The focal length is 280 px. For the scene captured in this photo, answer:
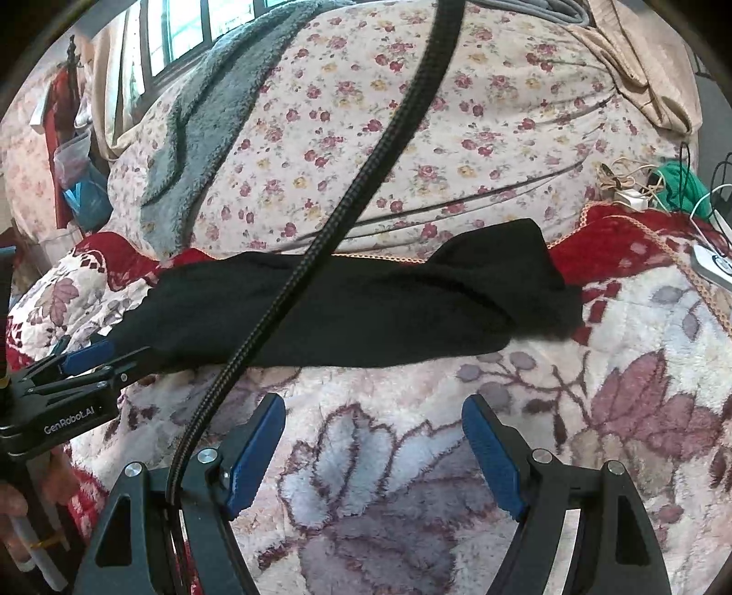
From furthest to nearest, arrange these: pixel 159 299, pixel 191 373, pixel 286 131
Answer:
pixel 286 131 → pixel 159 299 → pixel 191 373

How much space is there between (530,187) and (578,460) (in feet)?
1.190

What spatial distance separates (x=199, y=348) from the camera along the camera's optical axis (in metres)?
0.236

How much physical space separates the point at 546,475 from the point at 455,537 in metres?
0.099

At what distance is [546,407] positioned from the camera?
0.612 feet

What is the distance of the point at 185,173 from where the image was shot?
0.452m

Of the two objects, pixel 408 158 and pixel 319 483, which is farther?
pixel 408 158

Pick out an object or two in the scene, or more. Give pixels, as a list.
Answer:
- braided cable (366,169)

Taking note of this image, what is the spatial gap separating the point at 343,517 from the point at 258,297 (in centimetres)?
23.9

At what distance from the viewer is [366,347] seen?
0.230 meters

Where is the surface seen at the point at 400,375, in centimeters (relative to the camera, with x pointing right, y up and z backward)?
(2.6, -4.0, -21.8)

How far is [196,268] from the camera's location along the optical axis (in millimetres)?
391

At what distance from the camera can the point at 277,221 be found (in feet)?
1.436

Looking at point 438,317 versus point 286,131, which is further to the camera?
point 286,131

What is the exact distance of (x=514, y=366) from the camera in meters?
0.222

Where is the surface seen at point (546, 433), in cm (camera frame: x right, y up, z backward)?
(13.2, -8.0, -16.8)

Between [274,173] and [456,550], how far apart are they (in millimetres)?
547

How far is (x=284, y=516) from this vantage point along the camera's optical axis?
13.5 cm
